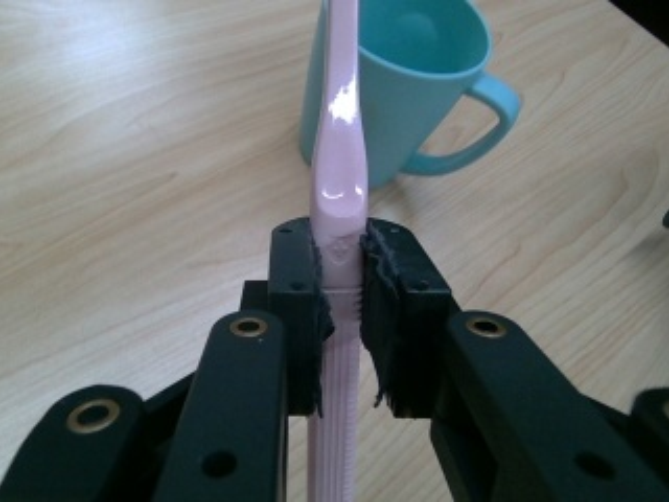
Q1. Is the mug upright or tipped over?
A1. The mug is standing upright.

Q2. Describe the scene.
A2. A black gripper holds a pale pink, ridged handle that looks like part of a toothbrush. Behind it, a teal mug stands on a light wood-grain surface.

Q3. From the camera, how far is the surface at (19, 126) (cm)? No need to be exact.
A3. 25 cm

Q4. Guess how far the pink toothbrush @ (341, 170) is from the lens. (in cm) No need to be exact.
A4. 10 cm

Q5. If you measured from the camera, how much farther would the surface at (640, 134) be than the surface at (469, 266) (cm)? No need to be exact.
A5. 11 cm

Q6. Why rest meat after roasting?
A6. Resting lets the juices settle so that less runs out when the meat is cut.

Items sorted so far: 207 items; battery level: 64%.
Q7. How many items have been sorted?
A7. 207 items.

